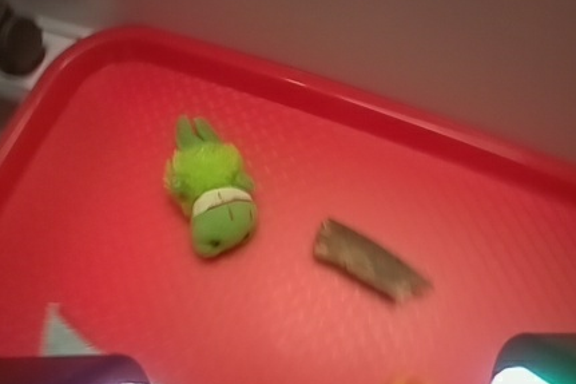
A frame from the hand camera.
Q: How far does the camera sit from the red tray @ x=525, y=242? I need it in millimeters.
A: 251
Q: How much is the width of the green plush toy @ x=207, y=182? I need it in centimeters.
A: 4.0
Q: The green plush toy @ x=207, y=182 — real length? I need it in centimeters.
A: 7.8
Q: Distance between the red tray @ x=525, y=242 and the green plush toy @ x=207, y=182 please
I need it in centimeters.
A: 18.2
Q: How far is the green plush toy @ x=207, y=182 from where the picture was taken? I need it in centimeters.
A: 22.9
